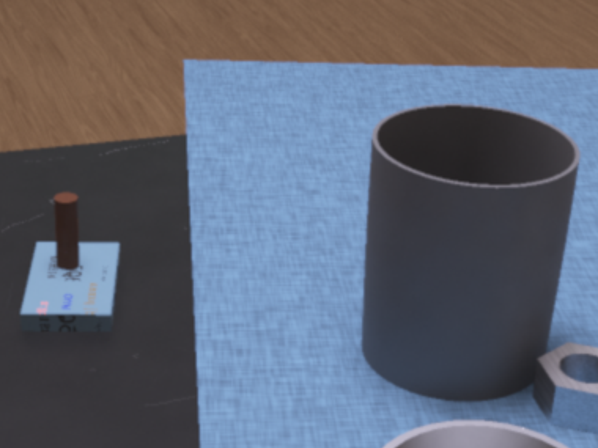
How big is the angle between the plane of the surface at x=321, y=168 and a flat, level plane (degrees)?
0
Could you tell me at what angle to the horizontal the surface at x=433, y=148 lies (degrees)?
89
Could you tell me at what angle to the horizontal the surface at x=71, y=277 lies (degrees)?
1
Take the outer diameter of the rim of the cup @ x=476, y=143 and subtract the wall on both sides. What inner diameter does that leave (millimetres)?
87
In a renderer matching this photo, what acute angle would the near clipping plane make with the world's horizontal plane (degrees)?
63
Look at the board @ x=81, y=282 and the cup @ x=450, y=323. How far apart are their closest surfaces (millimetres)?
116
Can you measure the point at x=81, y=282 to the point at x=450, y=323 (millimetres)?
189
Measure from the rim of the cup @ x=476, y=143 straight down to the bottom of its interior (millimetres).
102
